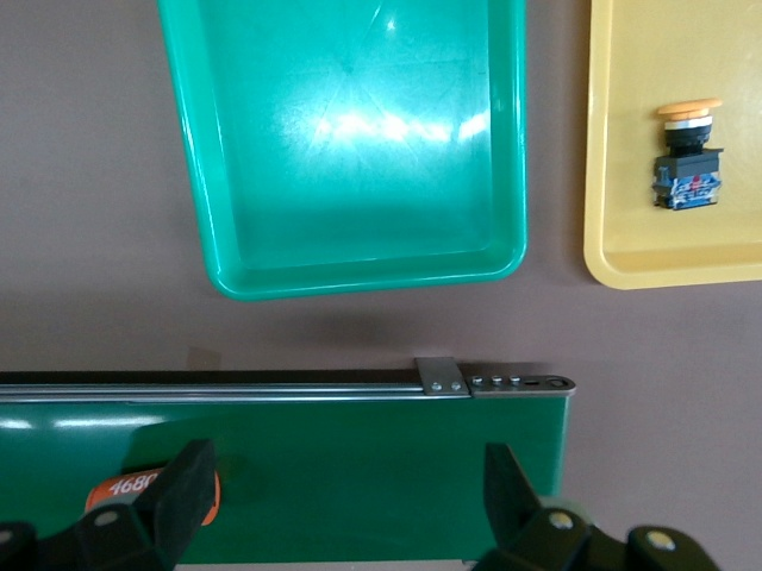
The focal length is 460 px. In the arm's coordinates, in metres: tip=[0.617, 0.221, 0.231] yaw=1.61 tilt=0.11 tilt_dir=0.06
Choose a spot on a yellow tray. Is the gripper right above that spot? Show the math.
Yellow tray: pixel (660, 52)
Going straight down, the gripper lands at: (367, 296)
Gap right in the image ≈ 0.223 m
Gap up in the image ≈ 0.189 m
Image right, in the arm's axes = (cos(yaw), sin(yaw)) = (cos(1.61), sin(1.61)) = (-0.039, 0.999)
Image up, in the arm's axes = (-sin(yaw), cos(yaw)) = (-0.999, -0.039)
Move = gap right * image right + gap up * image up = 0.223 * (-0.039, 0.999) + 0.189 * (-0.999, -0.039) = (-0.198, 0.215) m
New position = tip + move = (0.617, 0.221) + (-0.198, 0.215) = (0.419, 0.436) m
Length of the move = sqrt((-0.198)^2 + 0.215^2) = 0.292 m
Lined up (within 0.02 m)? 0.292 >= 0.02, so no
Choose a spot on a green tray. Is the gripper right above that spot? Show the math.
Green tray: pixel (353, 130)
Going straight down, the gripper lands at: (367, 296)
Gap right in the image ≈ -0.010 m
Gap up in the image ≈ 0.134 m
Image right, in the arm's axes = (cos(yaw), sin(yaw)) = (cos(1.61), sin(1.61)) = (-0.039, 0.999)
Image up, in the arm's axes = (-sin(yaw), cos(yaw)) = (-0.999, -0.039)
Move = gap right * image right + gap up * image up = -0.010 * (-0.039, 0.999) + 0.134 * (-0.999, -0.039) = (-0.133, -0.015) m
New position = tip + move = (0.617, 0.221) + (-0.133, -0.015) = (0.484, 0.206) m
Length of the move = sqrt((-0.133)^2 + (-0.015)^2) = 0.134 m
Lined up (within 0.02 m)? 0.134 >= 0.02, so no
